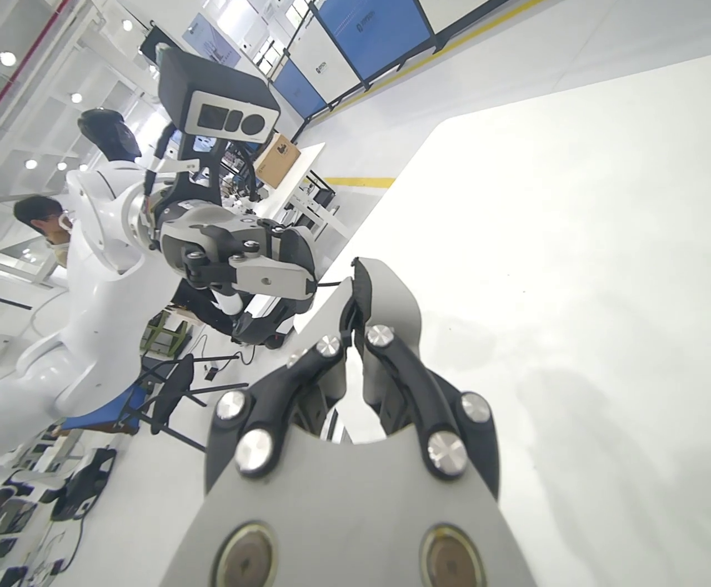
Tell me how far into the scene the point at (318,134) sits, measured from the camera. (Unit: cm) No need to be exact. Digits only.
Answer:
406
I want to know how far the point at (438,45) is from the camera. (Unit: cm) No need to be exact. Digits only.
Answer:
242
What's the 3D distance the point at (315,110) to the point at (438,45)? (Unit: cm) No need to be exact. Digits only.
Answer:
270
